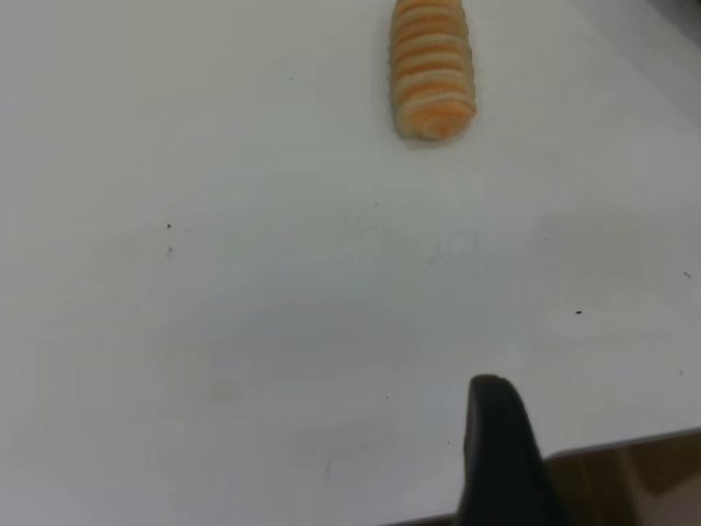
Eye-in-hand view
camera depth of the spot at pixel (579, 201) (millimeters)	508
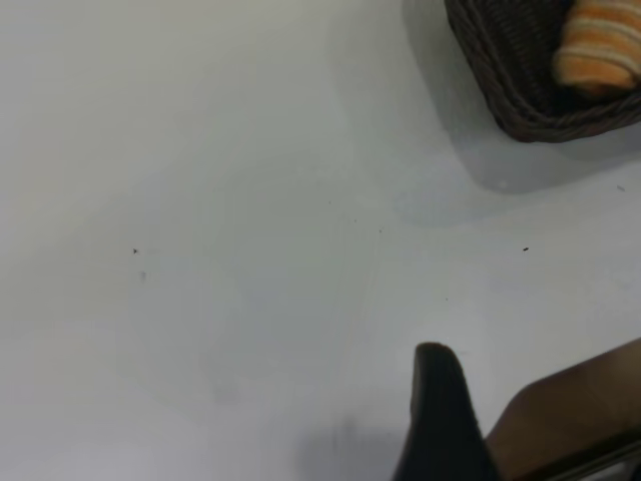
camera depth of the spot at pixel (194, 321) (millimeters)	470
